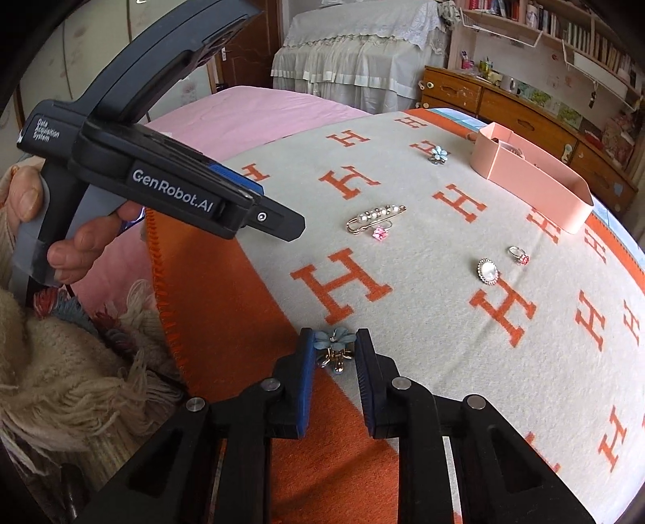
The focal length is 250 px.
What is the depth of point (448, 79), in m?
0.830
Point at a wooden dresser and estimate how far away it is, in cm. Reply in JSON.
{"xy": [478, 99], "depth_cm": 78.7}
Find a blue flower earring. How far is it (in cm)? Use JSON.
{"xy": [332, 344], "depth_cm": 12.3}
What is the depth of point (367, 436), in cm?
10.0
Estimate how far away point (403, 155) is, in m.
0.262
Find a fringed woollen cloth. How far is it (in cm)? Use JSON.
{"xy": [523, 326], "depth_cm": 12.8}
